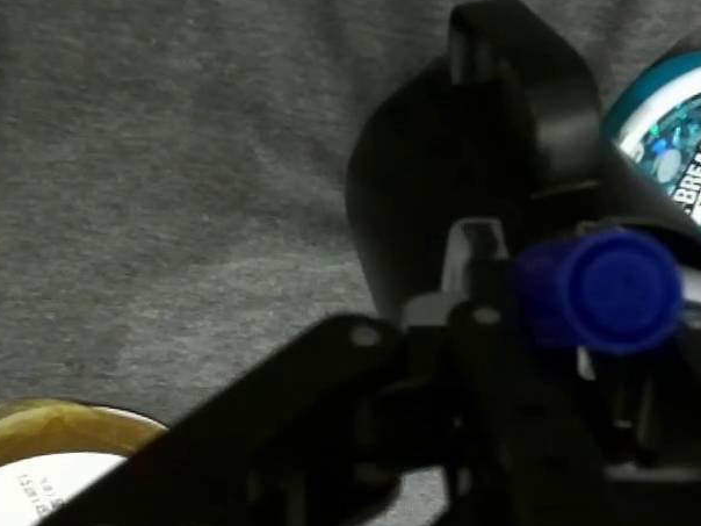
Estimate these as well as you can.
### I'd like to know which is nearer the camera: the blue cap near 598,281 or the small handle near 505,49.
The blue cap is closer to the camera.

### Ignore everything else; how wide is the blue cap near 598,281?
Just about 2.6 centimetres.

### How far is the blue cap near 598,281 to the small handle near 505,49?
Just about 7.9 centimetres.

